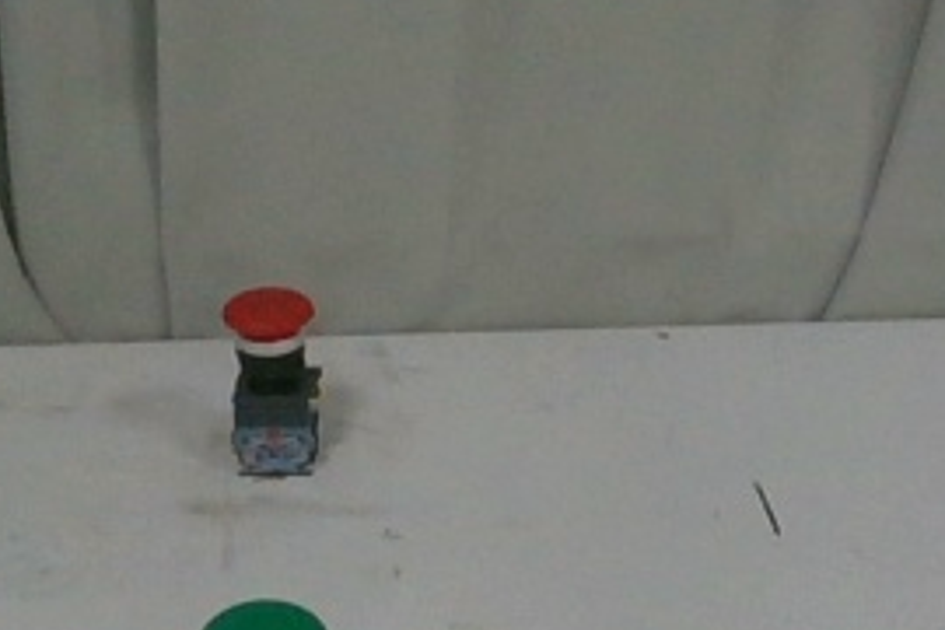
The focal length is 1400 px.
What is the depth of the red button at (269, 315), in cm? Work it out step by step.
True size ≈ 3.6 cm
Edge pixels: (225, 315), (313, 315)
Size in the image = 313 - 225 = 88 px
Depth = focal length × true size / size in the image = 1400 × 3.6 / 88 = 57.3 cm
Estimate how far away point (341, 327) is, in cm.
71.8
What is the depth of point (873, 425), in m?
0.635
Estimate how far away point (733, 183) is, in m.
0.662
